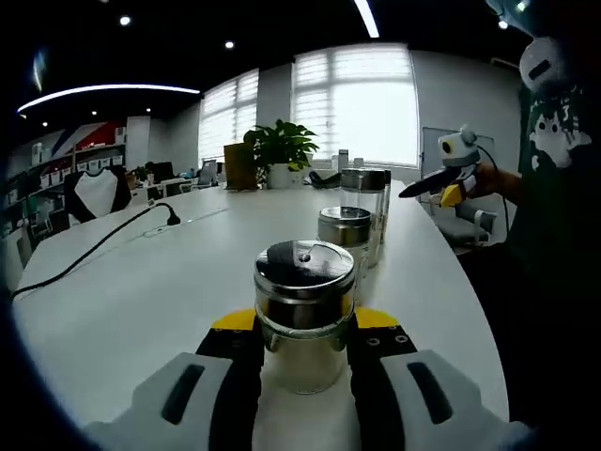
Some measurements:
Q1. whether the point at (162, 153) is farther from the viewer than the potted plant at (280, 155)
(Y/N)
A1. Y

